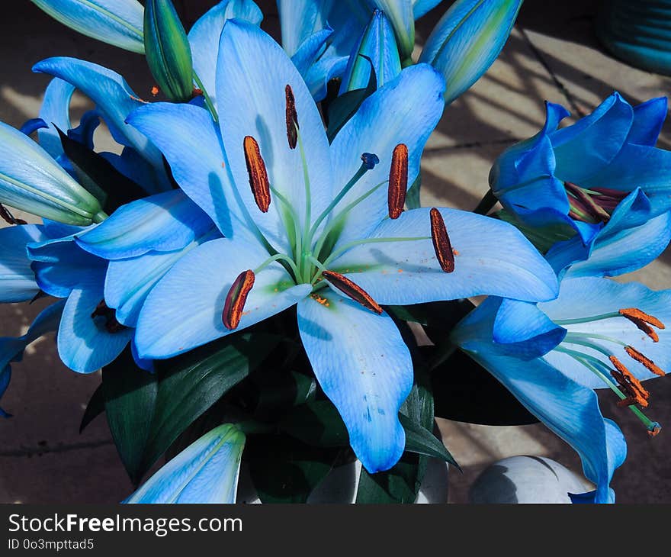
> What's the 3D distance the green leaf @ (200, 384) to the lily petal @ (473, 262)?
Just about 15.3 centimetres.
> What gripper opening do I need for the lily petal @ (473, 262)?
Just about 4.1 centimetres.
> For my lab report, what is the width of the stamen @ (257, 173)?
Approximately 0.8 centimetres.
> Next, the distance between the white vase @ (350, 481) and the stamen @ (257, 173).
That's roughly 22.9 centimetres.
